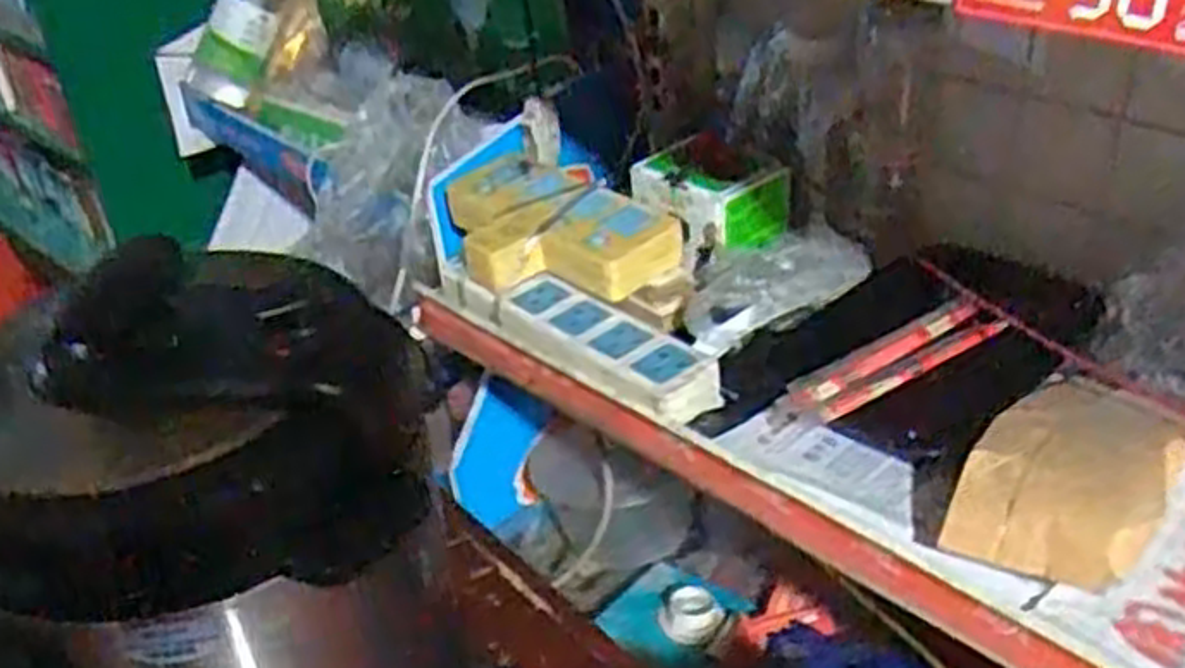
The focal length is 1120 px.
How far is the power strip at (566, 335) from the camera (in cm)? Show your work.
Edges: (447, 268), (722, 405)
Real size ≈ 21.0 cm
Size in pixels = √((722 - 447)² + (405 - 268)²) = 307 px
Depth = focal length · real size / size in pixels = 1120 · 21.0 / 307 = 76.6 cm
